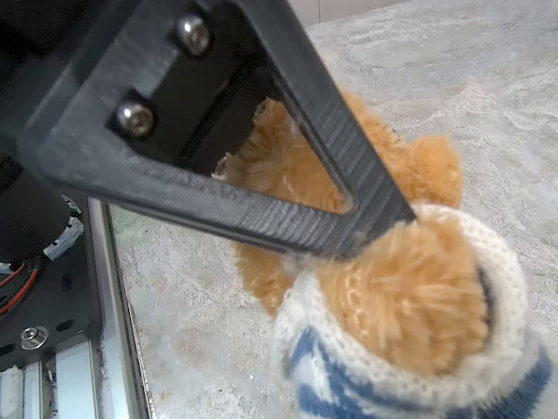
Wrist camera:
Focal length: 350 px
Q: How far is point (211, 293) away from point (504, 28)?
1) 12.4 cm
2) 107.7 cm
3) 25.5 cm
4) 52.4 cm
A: 4
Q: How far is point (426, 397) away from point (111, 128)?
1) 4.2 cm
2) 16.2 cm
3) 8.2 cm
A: 3
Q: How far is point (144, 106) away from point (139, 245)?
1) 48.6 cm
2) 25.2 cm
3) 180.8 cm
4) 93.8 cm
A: 2
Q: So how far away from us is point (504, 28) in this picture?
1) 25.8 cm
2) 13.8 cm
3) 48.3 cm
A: 3
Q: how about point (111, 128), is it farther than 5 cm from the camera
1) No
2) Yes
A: 2
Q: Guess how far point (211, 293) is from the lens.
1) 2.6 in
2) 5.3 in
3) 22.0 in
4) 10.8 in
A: 4
